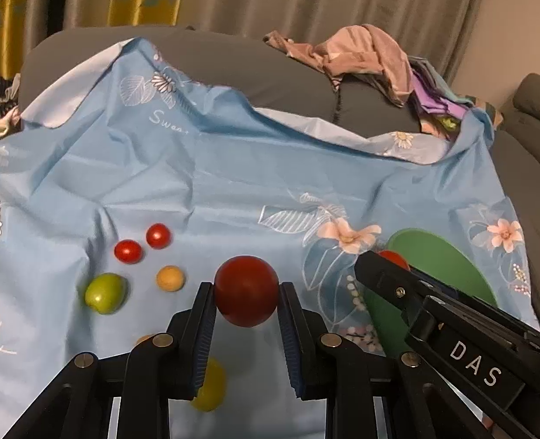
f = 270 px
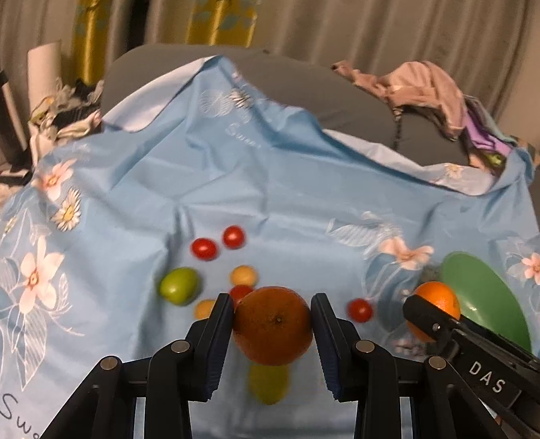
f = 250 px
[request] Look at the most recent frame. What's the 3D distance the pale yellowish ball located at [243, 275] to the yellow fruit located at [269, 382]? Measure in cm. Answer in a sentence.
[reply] It comes to 11.4 centimeters.
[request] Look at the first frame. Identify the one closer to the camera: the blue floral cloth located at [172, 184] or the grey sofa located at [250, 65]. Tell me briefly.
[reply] The blue floral cloth.
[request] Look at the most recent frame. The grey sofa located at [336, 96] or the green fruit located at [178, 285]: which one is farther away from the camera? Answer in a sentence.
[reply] The grey sofa is the farther one.
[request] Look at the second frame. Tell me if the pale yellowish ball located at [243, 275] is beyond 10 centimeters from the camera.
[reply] Yes.
